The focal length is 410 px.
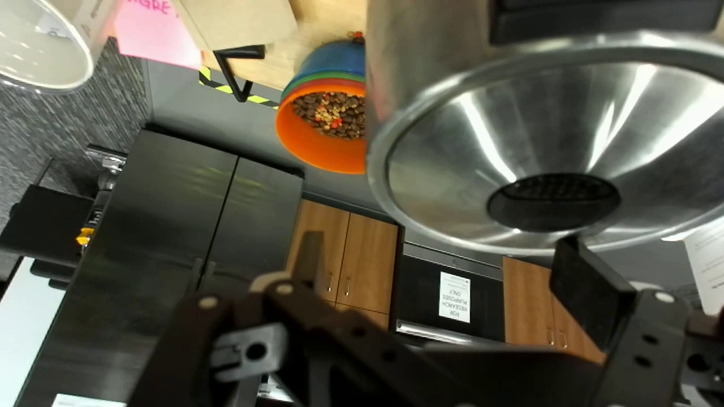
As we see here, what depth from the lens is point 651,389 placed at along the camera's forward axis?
76 mm

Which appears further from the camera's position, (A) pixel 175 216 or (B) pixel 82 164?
(B) pixel 82 164

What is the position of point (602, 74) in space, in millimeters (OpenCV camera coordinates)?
(54, -29, 93)

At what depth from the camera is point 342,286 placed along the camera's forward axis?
9.429ft

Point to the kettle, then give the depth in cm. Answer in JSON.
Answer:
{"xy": [543, 130], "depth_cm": 10.9}

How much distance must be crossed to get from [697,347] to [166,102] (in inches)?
95.94

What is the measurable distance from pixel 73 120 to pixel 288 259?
1.307 metres

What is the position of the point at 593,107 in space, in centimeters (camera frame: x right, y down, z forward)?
(5.6, -2.3, 10.1)

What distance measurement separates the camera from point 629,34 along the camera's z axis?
0.274 ft

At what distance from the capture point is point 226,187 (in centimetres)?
238.6

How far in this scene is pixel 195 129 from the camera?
241.3 centimetres

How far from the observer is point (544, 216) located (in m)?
0.139

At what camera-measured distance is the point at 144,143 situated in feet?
7.445

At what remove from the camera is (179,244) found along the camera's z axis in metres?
2.116

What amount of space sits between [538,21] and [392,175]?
67 millimetres

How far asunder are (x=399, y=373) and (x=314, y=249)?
0.222 feet

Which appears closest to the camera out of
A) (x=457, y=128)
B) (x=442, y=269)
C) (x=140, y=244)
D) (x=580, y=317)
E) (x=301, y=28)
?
(x=457, y=128)

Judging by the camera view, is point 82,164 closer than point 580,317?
No
